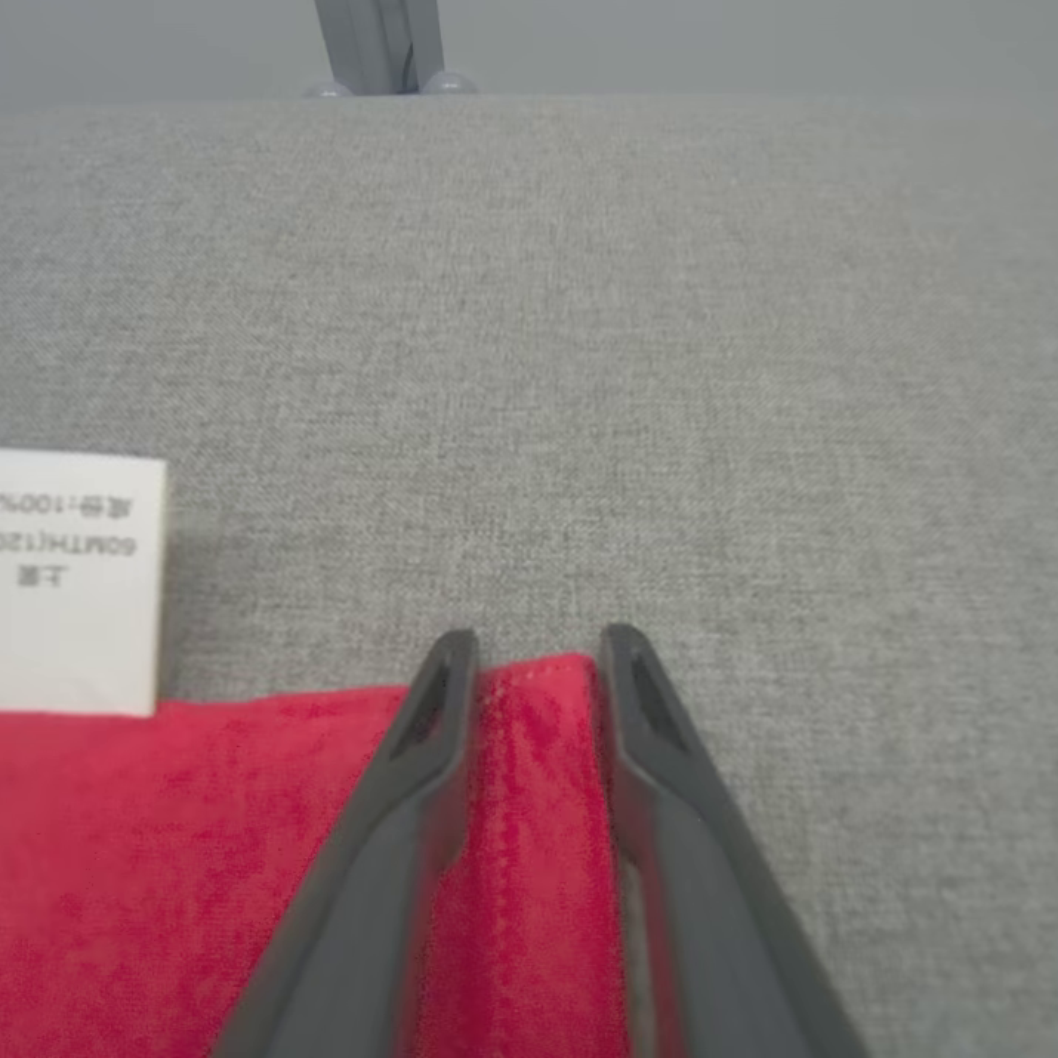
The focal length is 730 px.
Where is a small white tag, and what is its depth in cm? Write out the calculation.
Position in the image: (49, 515)
Opposite edges: (37, 709), (53, 452)
Size in the image = √((53 − 37)² + (709 − 452)²) = 257 px
Actual size ≈ 3.1 cm
Depth = focal length × actual size / size in the image = 730 × 3.1 / 257 = 8.8 cm
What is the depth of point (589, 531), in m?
0.109
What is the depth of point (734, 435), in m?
0.120
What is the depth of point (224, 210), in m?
0.163
